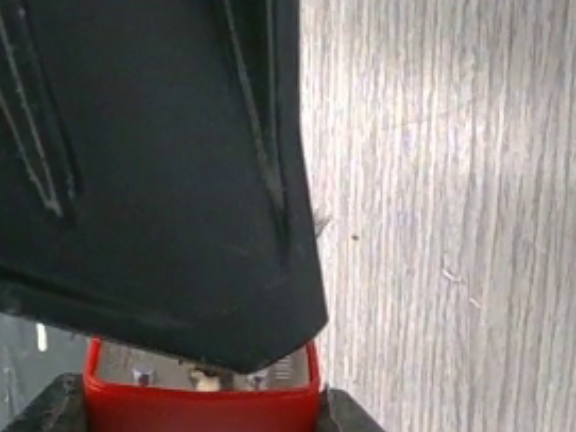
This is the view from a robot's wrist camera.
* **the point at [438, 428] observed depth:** 11.2 inches
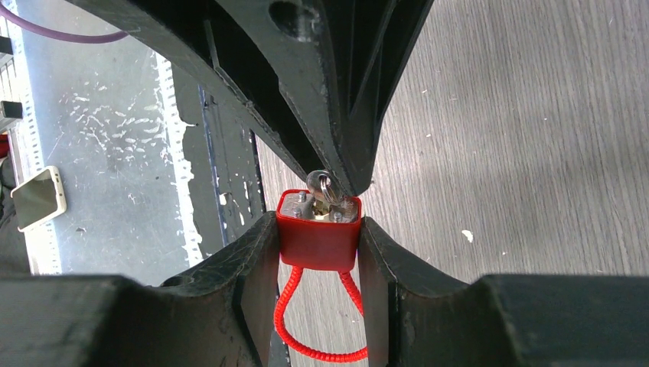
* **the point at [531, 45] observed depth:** 8.8 inches
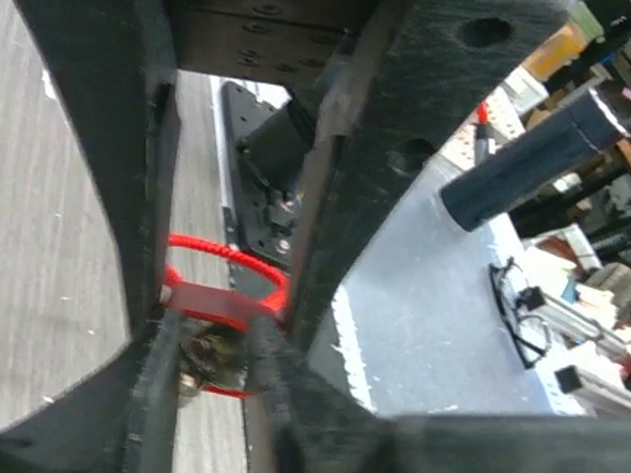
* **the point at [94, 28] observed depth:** 3.8 inches
